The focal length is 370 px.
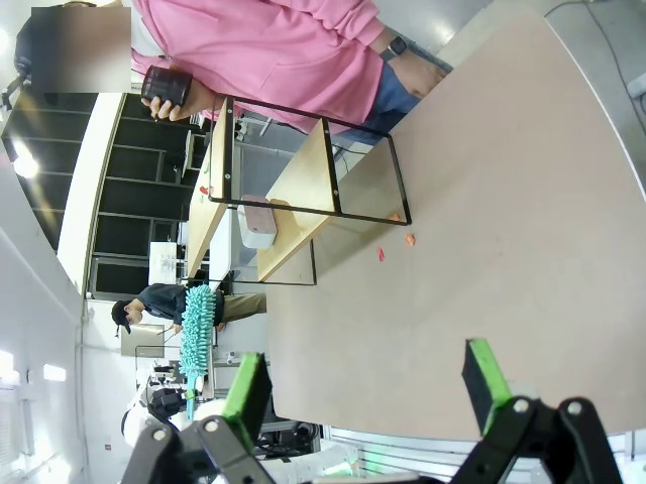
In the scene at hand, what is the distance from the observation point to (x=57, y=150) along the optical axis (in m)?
3.769

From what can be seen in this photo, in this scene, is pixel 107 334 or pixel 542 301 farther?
pixel 107 334

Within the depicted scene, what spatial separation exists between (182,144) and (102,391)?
330.0cm

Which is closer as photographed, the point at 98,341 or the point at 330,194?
the point at 330,194

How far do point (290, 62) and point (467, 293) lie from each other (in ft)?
1.743

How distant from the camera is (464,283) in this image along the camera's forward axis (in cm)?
52.0

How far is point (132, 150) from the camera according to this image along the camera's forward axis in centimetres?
428.8

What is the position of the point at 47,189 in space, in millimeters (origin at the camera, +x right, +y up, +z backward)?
(-3307, 788, -3647)

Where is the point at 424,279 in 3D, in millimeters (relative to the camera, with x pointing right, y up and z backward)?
(183, -46, -605)

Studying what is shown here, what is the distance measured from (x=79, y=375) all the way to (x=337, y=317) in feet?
13.296

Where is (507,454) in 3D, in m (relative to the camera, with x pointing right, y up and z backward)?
(0.045, -0.047, -0.069)

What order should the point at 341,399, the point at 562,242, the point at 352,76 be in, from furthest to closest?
1. the point at 341,399
2. the point at 352,76
3. the point at 562,242

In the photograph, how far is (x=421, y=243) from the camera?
62.3cm

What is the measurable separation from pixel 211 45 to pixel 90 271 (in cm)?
412.1

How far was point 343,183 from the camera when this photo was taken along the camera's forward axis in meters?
0.882

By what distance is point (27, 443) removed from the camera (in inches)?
86.78

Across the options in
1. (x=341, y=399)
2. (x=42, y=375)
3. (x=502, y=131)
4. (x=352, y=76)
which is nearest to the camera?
(x=502, y=131)

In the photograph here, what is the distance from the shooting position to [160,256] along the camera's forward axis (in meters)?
3.777

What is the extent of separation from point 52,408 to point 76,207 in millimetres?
2360

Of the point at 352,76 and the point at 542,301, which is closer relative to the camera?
the point at 542,301

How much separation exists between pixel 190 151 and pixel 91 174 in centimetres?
133.4

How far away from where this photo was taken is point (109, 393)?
3.602m

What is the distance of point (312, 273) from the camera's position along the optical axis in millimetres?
1032
